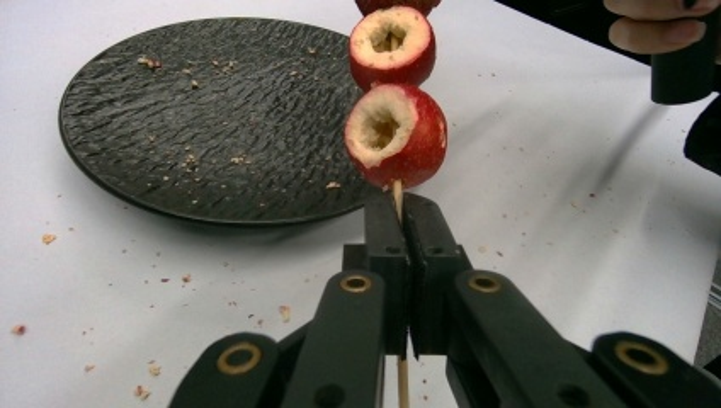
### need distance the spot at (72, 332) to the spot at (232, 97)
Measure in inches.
6.1 in

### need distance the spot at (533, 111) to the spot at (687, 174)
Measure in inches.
4.8 in

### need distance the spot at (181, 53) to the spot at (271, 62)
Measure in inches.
2.4 in

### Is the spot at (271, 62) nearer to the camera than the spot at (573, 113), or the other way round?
The spot at (271, 62)

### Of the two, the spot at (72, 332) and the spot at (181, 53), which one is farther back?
The spot at (181, 53)

